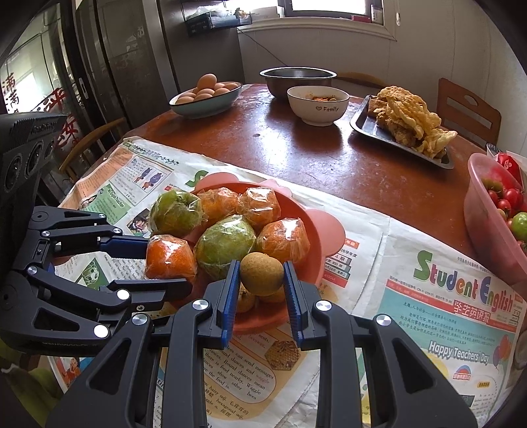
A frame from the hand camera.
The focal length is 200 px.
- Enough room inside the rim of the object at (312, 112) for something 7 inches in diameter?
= no
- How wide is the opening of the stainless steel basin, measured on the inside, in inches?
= 7
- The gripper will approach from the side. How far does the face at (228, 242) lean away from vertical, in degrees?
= 79
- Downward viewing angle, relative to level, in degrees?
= 49
